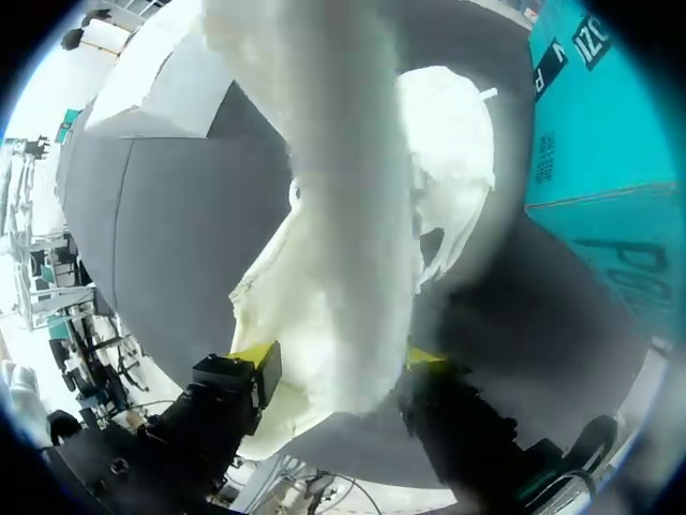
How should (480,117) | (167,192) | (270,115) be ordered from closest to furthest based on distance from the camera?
(480,117)
(270,115)
(167,192)

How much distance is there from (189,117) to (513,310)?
0.366m

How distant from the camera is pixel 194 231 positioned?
0.711 ft

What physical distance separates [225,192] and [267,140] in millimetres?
66

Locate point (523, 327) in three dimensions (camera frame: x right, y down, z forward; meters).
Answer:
(0.175, 0.064, 0.150)

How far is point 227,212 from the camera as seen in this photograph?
0.664 feet

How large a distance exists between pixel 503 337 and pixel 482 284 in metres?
0.059

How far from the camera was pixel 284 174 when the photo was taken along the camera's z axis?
184mm

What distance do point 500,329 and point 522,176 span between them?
0.450 feet

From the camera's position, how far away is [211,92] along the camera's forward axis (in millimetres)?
170

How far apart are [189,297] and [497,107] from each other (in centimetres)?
38.8

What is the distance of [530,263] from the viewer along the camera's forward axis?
14.4cm

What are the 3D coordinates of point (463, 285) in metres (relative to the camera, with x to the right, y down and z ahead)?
(0.103, 0.022, 0.161)

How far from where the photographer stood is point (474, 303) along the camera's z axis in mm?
160

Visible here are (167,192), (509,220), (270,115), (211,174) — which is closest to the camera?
(509,220)

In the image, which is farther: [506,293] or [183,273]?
[183,273]

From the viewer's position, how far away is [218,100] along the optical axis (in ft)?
0.606

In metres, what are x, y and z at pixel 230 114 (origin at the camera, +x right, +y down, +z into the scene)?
(-0.114, -0.157, 0.190)

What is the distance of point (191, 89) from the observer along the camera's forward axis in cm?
14.4

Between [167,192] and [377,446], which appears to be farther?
[167,192]

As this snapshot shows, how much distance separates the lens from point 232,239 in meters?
0.205

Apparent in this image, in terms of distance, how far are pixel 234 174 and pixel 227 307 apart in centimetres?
13.6
